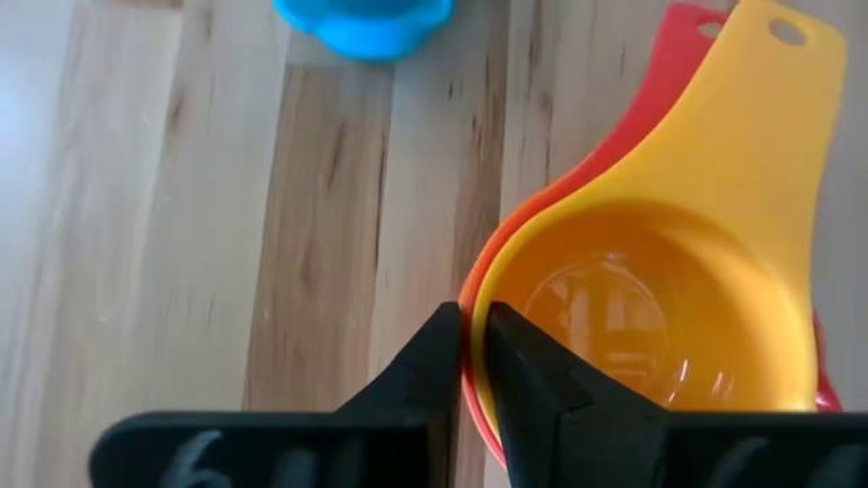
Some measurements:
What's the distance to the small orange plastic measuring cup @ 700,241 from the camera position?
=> Roughly 105 mm.
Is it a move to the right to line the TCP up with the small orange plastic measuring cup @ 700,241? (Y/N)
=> Y
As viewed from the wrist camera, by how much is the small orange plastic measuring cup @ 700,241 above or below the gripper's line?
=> 21 mm up in the tool frame.
